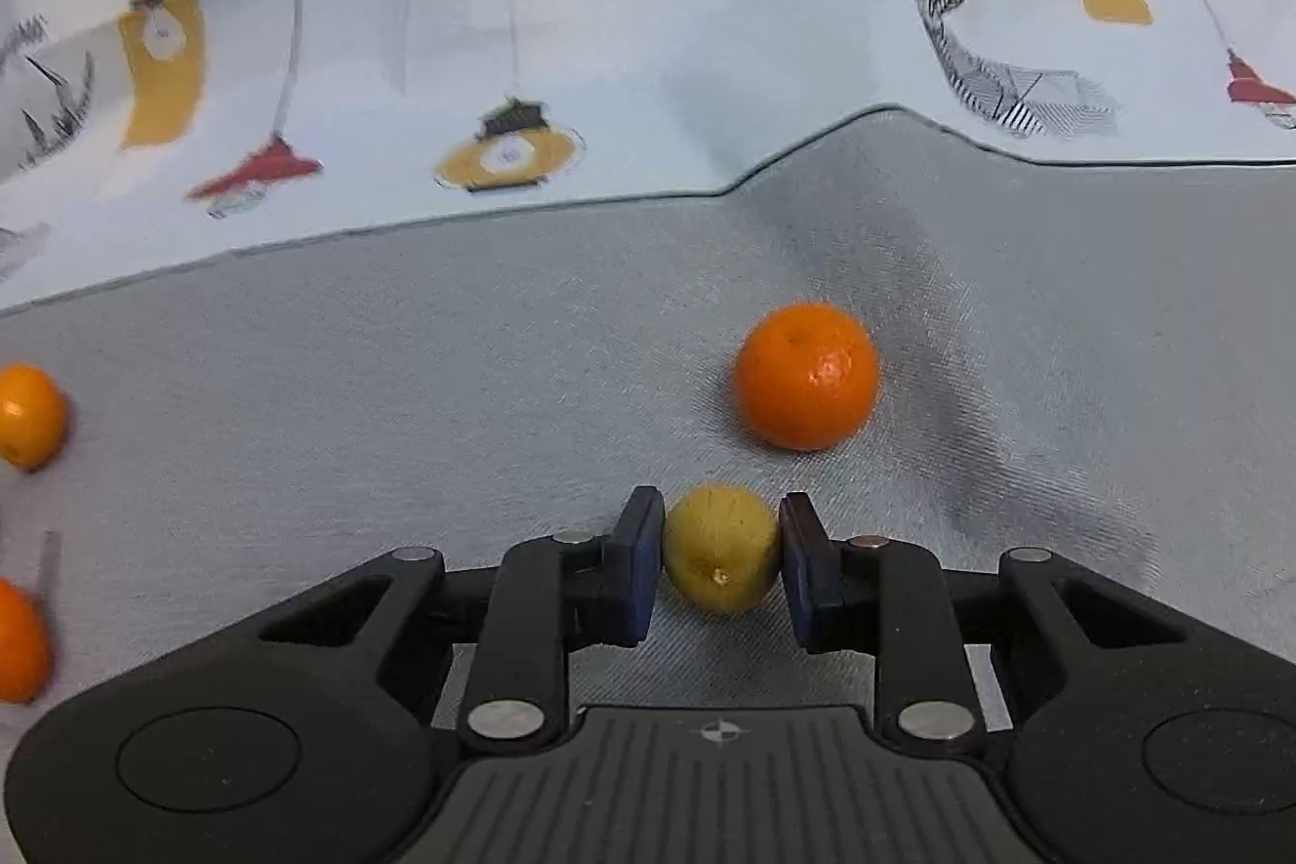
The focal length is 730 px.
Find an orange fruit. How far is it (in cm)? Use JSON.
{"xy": [808, 372], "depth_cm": 17.9}
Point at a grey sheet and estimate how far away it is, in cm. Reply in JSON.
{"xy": [1236, 390], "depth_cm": 19.9}
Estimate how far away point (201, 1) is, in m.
0.325
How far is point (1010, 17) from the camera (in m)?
0.363
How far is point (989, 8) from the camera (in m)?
0.362
